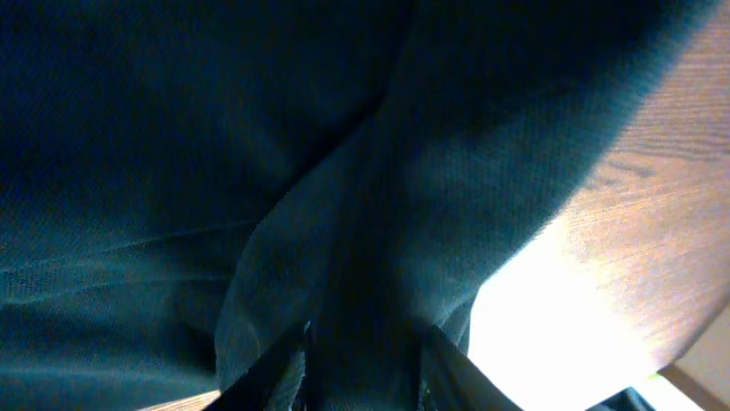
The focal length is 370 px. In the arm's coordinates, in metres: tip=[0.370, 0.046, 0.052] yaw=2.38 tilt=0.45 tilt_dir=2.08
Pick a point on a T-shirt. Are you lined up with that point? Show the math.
T-shirt: pixel (288, 161)
Spot straight below the gripper: (313, 251)
Error right in the image ~ -0.002 m
Error up in the image ~ 0.025 m
Image right, in the arm's axes = (cos(yaw), sin(yaw)) = (cos(2.38), sin(2.38)) = (-0.724, 0.690)
Image up, in the arm's axes = (-sin(yaw), cos(yaw)) = (-0.690, -0.724)
Move = error right * image right + error up * image up = -0.002 * (-0.724, 0.690) + 0.025 * (-0.690, -0.724) = (-0.016, -0.019) m
Target = tip + move = (0.370, 0.046) + (-0.016, -0.019) = (0.354, 0.027) m
Distance to move = sqrt((-0.016)**2 + (-0.019)**2) = 0.025 m
Lined up (within 0.02 m)? 0.025 >= 0.02, so no
